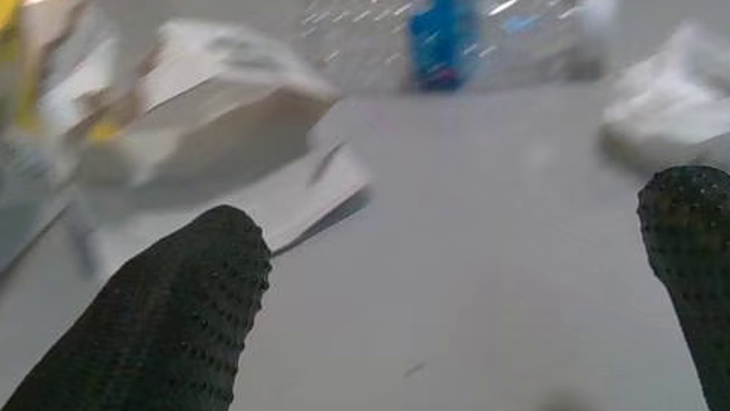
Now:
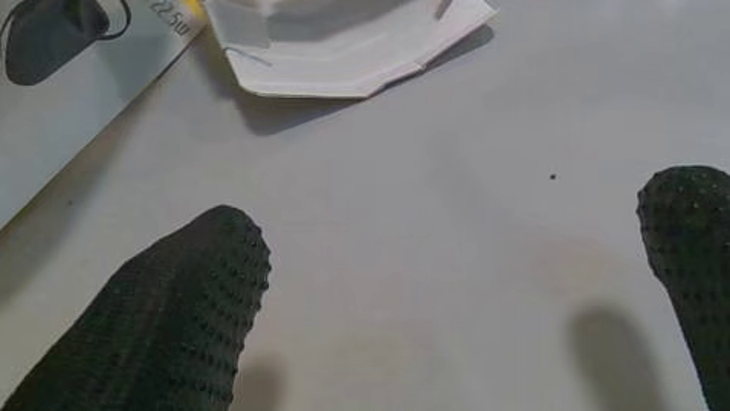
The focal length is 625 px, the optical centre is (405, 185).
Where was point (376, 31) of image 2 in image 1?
[254, 197]
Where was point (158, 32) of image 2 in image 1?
[28, 200]
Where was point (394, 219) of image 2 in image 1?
out of view
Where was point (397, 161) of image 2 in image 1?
[264, 352]
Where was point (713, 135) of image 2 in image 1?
[569, 316]
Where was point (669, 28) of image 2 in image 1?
[533, 192]
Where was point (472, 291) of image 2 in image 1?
out of view
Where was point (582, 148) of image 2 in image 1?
[446, 335]
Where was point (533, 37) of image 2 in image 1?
[407, 202]
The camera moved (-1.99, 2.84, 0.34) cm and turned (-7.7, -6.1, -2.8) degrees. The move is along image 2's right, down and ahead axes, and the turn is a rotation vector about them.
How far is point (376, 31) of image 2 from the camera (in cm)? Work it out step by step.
In image 1: (254, 197)
Lens distortion: small
Without the rotation = (254, 197) rotated by (7.7, 6.1, 2.8) degrees = (324, 108)
Parallax in y = 108 − 31 = 77 px
Pixels from centre = 108 − 185 = -77 px
Depth = (focal length × move down − pixels from centre × move ahead) ÷ parallax = (625 × 2.84 − (-77) × 0.34) ÷ 77 = (1775 − (-26.18)) ÷ 77 = 1801.18 ÷ 77 = 23.4 cm
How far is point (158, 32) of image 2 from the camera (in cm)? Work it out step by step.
In image 1: (28, 200)
Lens distortion: small
Without the rotation = (28, 200) rotated by (7.7, 6.1, 2.8) degrees = (113, 101)
Parallax in y = 101 − 32 = 69 px
Pixels from centre = 101 − 185 = -84 px
Depth = (focal length × move down − pixels from centre × move ahead) ÷ parallax = (625 × 2.84 − (-84) × 0.34) ÷ 69 = (1775 − (-28.56)) ÷ 69 = 1803.56 ÷ 69 = 26.1 cm
